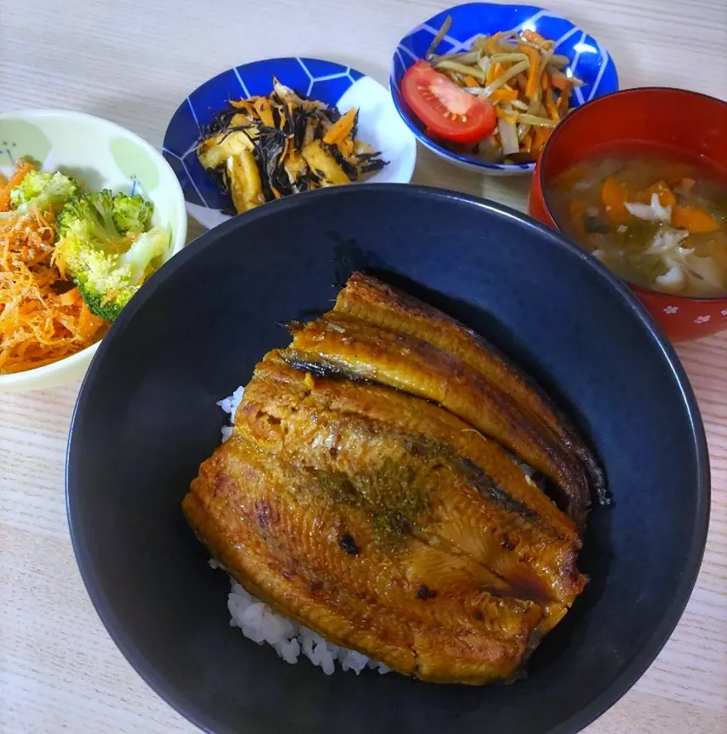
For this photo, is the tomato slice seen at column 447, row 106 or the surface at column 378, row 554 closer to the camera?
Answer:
surface at column 378, row 554
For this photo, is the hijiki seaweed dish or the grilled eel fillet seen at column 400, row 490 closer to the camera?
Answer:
grilled eel fillet
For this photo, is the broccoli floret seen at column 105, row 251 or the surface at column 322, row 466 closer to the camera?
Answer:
surface at column 322, row 466
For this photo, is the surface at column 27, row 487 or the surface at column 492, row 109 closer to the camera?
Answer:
surface at column 27, row 487
